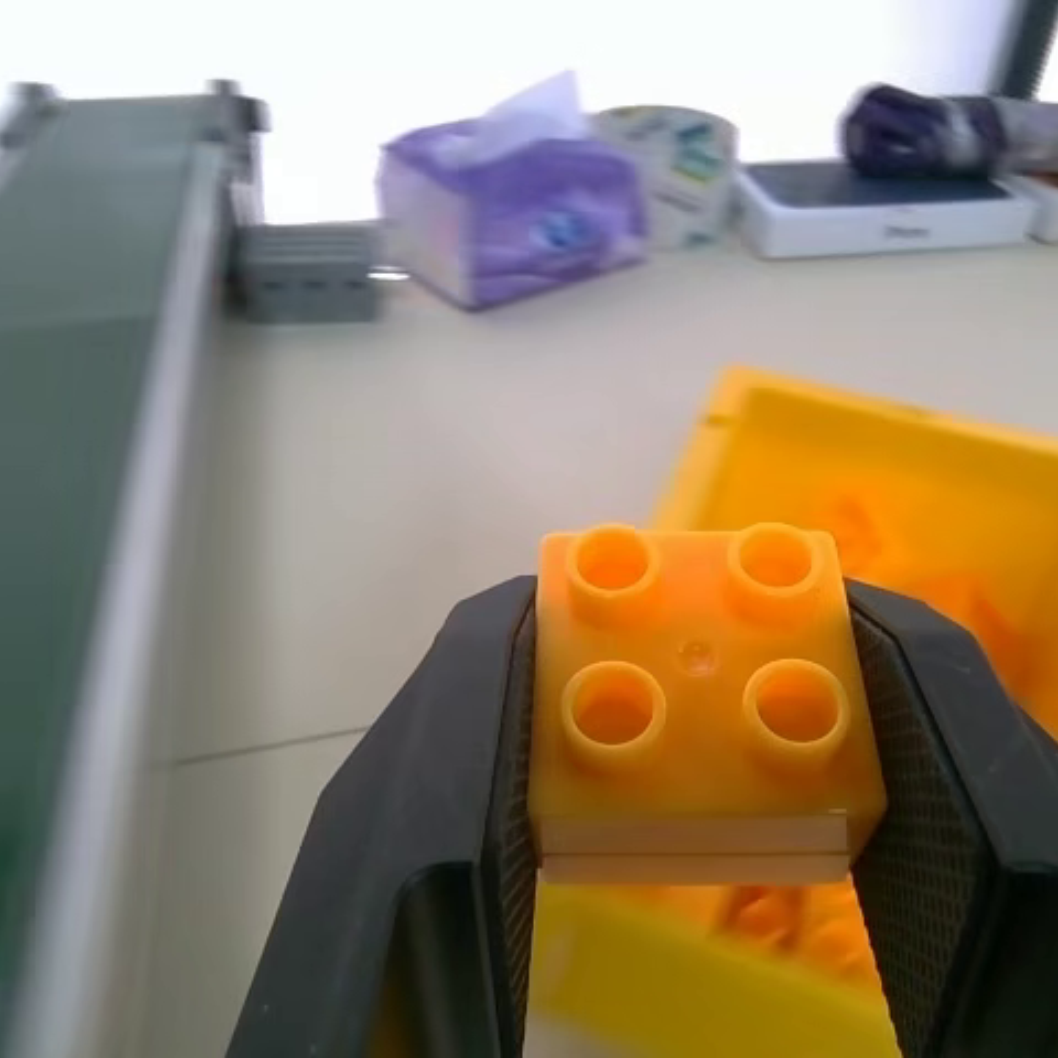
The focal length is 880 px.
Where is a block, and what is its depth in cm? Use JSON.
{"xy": [697, 704], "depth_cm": 8.3}
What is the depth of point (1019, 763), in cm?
6.5
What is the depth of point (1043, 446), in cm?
24.8
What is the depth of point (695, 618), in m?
0.089
